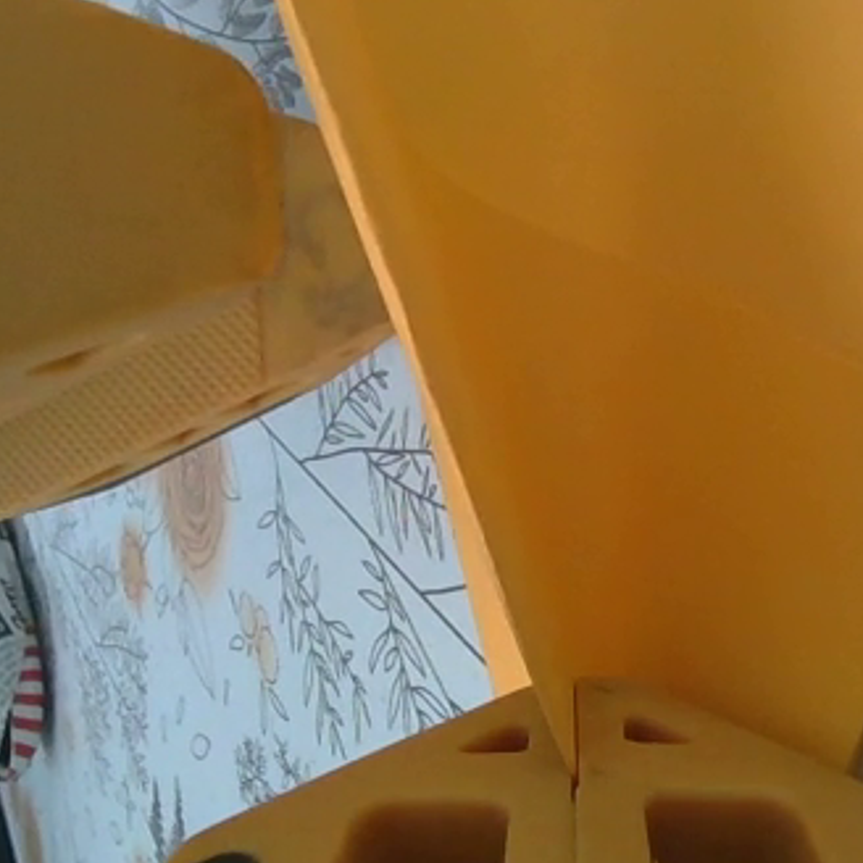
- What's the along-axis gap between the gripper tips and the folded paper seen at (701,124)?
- 1.2 cm forward.
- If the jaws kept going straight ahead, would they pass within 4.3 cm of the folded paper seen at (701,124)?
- no
